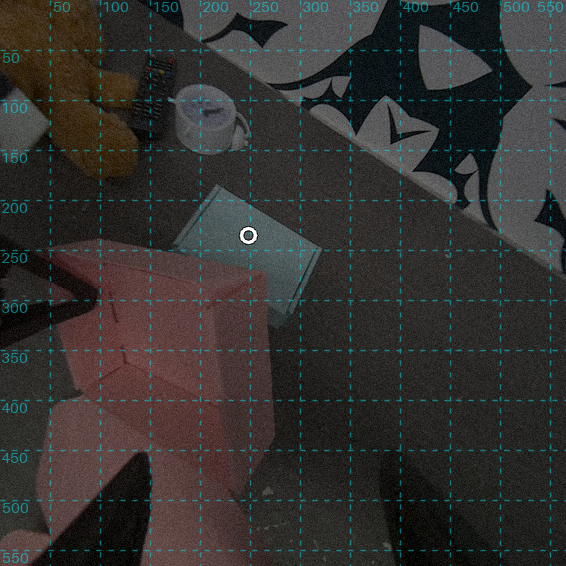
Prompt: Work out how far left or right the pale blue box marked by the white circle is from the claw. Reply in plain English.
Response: For the pale blue box marked by the white circle: 2.1 centimetres left.

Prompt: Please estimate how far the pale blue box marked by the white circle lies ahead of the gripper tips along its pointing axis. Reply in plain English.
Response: 30.8 centimetres from the fingertips.

